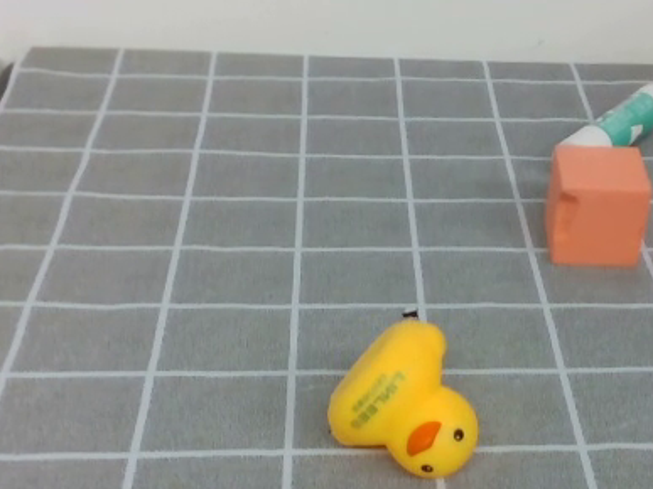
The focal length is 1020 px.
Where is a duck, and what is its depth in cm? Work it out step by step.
Pixel: (402, 408)
Endpoints: (351, 369), (479, 423)
Size in pixels = sqrt((479 - 351)^2 + (423 - 369)^2) = 139 px
Real size: about 4.6 cm
Distance = focal length * real size / size in pixels = 1020 * 4.6 / 139 = 33.8 cm
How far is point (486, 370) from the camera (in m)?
0.380
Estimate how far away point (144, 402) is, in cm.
35.9
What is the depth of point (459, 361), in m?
0.383
